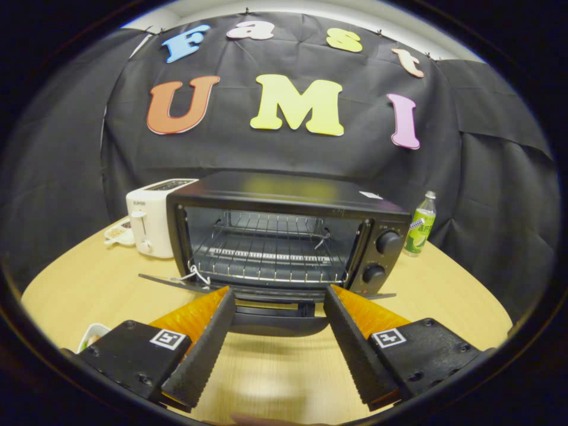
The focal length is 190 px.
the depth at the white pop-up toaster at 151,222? 29.9 centimetres.
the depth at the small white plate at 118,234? 38.0 centimetres.
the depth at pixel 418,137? 61.0 centimetres.
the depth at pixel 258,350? 16.9 centimetres.
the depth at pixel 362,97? 58.4 centimetres.
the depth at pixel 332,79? 56.8 centimetres.
